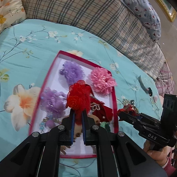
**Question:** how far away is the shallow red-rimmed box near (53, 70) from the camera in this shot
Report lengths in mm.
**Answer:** 222

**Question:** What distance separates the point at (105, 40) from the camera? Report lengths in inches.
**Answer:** 17.4

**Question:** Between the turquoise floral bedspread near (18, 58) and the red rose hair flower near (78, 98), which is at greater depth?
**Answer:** turquoise floral bedspread

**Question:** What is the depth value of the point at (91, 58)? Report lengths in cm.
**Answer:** 33.8

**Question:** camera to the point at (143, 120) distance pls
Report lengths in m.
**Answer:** 0.183

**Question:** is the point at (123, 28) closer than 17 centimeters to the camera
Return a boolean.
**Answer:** false

